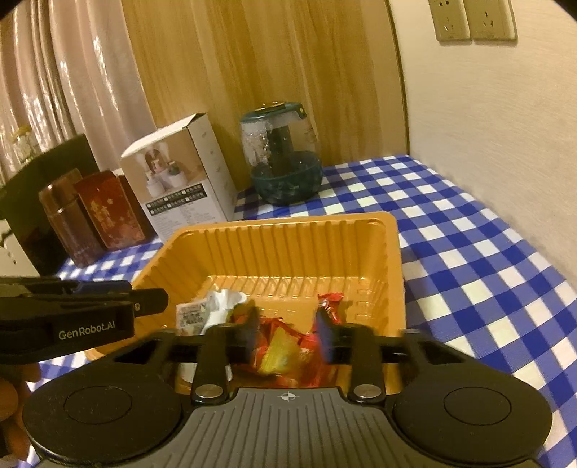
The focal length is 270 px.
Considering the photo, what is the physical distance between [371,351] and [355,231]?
0.204 metres

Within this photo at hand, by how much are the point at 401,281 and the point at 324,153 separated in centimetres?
41.3

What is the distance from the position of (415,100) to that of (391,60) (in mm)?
99

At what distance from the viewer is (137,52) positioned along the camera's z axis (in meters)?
0.354

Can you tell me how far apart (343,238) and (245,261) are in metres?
0.124

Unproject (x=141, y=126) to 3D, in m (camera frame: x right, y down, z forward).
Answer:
(-0.785, -0.658, 1.185)

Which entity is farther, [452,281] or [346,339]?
[452,281]

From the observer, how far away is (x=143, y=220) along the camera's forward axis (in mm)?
472

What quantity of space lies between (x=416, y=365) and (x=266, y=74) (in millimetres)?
516

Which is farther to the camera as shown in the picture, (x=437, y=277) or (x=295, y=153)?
(x=295, y=153)

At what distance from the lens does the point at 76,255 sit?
449 mm

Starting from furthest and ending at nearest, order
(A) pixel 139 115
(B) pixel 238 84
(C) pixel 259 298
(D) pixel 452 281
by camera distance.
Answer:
(A) pixel 139 115 > (B) pixel 238 84 > (C) pixel 259 298 > (D) pixel 452 281

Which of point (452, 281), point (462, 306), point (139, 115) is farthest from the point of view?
point (139, 115)

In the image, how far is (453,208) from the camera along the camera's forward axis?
0.347m

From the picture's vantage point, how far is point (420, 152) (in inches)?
19.60

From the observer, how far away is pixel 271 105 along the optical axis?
0.383m

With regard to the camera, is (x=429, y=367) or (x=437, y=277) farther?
(x=437, y=277)

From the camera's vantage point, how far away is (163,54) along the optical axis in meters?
0.371

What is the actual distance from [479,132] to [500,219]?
13.2cm

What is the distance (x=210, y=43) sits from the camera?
1.228 ft

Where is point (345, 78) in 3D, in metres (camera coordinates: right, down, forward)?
(0.112, -0.334, 0.443)

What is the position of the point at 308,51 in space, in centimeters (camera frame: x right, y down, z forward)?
(3.8, -37.1, 40.7)

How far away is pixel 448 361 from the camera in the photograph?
0.067 meters
